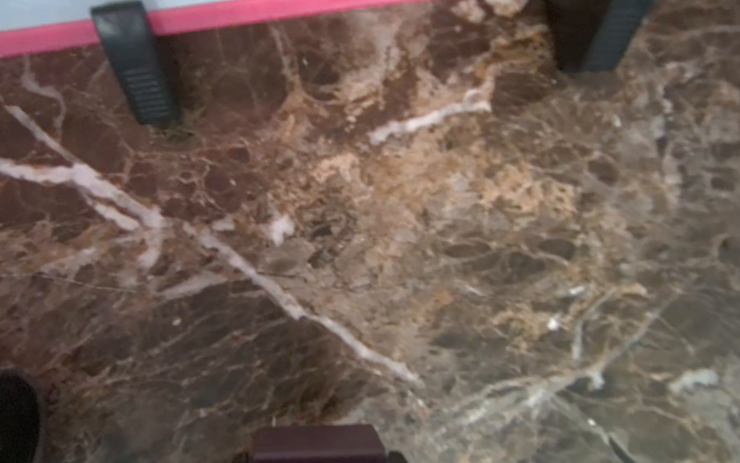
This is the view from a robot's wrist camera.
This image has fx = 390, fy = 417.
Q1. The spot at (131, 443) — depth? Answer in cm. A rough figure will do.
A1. 10 centimeters

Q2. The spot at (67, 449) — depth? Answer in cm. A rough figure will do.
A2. 10 centimeters

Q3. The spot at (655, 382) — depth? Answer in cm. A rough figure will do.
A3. 13 centimeters

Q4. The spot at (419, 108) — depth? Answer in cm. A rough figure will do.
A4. 13 centimeters

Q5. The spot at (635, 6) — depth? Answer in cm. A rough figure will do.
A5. 12 centimeters

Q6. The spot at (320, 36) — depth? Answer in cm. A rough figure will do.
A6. 13 centimeters

